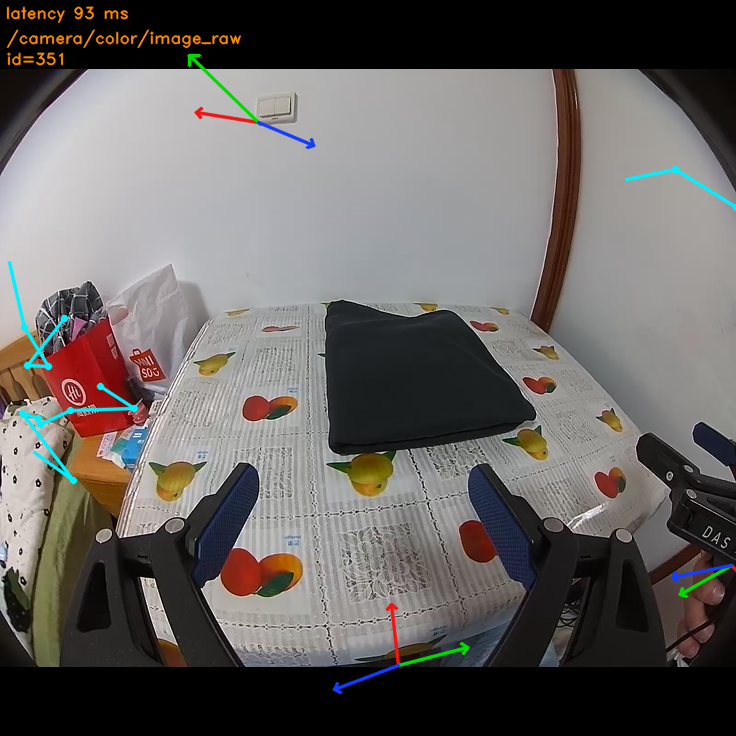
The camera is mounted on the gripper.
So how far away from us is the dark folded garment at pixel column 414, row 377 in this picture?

37.7cm.

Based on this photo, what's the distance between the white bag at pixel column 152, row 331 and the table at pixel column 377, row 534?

62.5cm.

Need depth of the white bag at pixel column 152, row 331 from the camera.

50.8cm.

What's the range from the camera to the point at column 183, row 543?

6.1cm.

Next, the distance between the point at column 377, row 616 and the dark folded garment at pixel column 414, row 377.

29.1cm.

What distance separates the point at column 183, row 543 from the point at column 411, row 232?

72.2cm.

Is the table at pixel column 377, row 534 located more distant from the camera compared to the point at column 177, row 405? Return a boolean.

False

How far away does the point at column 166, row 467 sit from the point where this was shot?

29.3cm.

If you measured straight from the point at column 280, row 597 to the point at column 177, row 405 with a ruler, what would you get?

33.3cm.

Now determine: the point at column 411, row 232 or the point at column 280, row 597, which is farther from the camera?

The point at column 411, row 232.

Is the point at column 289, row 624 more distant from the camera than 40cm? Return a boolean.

False

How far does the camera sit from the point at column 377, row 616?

19.0cm.

